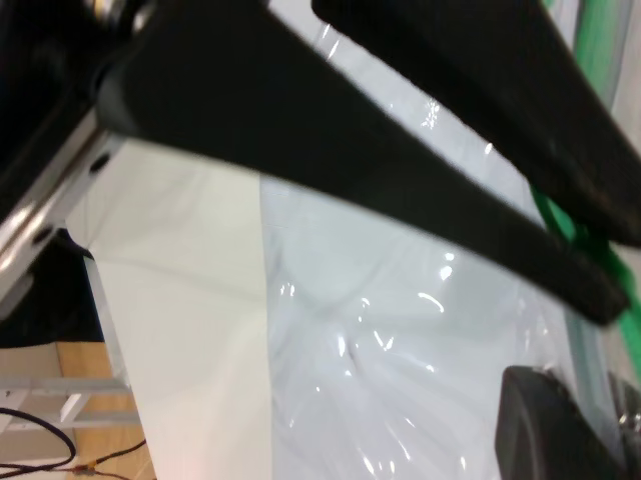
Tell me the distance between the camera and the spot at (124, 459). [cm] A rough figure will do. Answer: Approximately 145 centimetres
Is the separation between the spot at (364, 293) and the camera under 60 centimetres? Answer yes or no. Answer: Yes
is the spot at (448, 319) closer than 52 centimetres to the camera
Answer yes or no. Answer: Yes
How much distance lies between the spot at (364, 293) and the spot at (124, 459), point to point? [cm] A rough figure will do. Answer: Approximately 137 centimetres
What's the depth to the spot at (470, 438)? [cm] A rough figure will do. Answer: Approximately 22 centimetres
